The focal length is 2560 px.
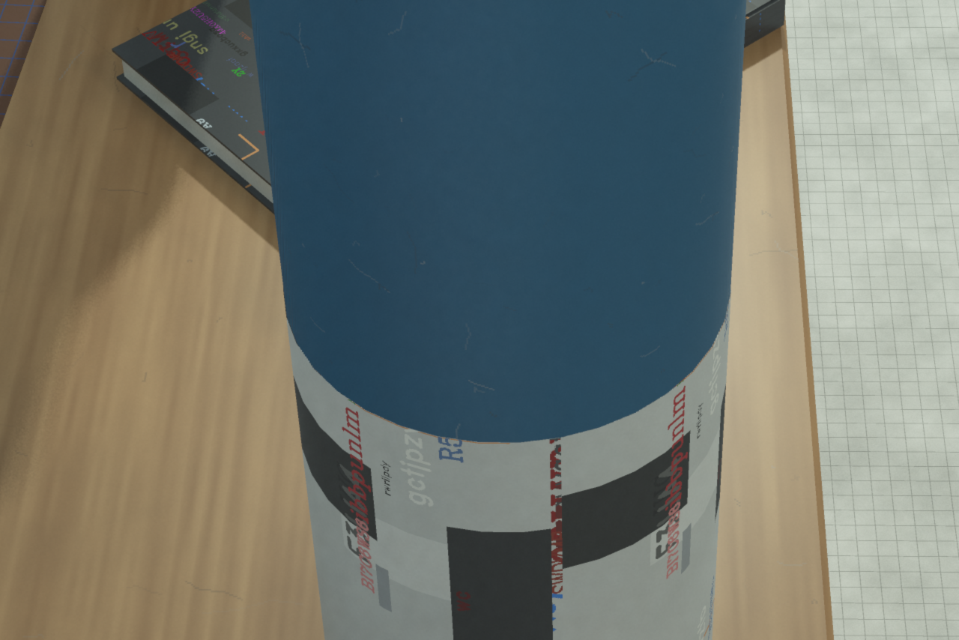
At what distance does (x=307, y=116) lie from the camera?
43.6 centimetres

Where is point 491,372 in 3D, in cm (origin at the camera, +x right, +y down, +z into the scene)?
(0.2, 0.9, 46.0)

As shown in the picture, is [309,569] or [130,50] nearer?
[309,569]

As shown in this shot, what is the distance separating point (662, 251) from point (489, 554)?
78mm

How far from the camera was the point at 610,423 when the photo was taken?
0.476 meters

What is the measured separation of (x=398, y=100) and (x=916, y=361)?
1.512 m

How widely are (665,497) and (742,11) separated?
0.106m

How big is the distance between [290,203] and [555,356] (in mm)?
55

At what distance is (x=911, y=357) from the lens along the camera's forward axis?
189.6cm

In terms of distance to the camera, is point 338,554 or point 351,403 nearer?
point 351,403

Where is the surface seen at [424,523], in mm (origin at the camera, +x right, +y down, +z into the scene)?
(-11, 39, 495)

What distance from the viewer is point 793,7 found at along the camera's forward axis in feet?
7.193

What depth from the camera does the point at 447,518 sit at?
1.612 feet

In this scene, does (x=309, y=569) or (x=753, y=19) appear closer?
(x=309, y=569)

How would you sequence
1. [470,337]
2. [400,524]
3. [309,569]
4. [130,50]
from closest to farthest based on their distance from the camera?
[470,337], [400,524], [309,569], [130,50]

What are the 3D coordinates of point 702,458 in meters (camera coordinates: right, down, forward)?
(0.044, 0.027, 0.509)

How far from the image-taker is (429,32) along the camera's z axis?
415 mm

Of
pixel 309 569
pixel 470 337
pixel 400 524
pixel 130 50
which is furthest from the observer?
pixel 130 50

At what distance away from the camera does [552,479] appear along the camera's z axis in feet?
1.580

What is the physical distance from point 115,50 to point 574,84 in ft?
1.281

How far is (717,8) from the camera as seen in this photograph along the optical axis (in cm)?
43.2

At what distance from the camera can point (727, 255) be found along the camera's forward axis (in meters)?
0.481

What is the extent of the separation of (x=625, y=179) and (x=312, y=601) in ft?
0.792
